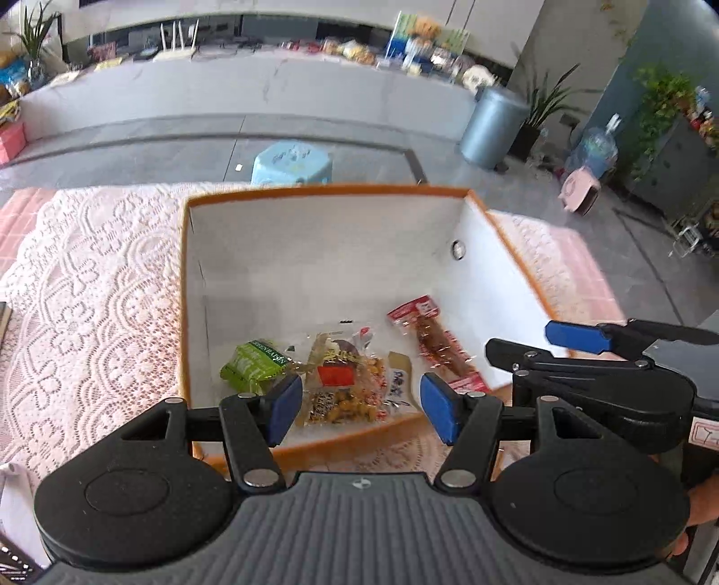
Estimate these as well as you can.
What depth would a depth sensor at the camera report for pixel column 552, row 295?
~44.1 centimetres
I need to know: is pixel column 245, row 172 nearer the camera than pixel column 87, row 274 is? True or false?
false
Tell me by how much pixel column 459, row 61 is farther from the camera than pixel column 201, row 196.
~113.4 centimetres
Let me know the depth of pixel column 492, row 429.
~7.7 centimetres
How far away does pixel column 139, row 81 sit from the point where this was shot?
~103.2 centimetres
